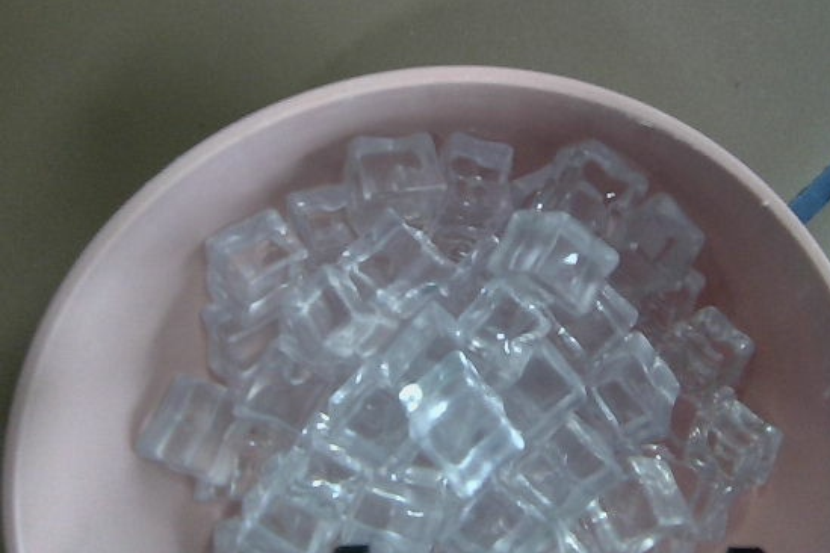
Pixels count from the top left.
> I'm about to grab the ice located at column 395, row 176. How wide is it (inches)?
About 1.1 in
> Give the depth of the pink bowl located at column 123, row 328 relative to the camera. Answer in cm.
About 18.0 cm
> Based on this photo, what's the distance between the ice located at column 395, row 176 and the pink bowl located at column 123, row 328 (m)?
About 0.080 m
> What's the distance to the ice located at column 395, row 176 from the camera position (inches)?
About 7.7 in
